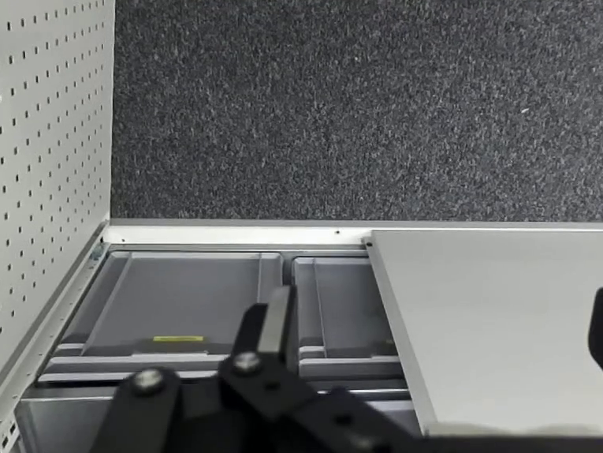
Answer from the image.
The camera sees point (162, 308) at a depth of 42.3in.
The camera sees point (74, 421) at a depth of 33.9in.
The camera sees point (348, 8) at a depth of 44.5in.
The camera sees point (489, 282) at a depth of 43.4in.
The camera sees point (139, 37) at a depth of 44.8in.
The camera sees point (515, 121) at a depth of 49.0in.
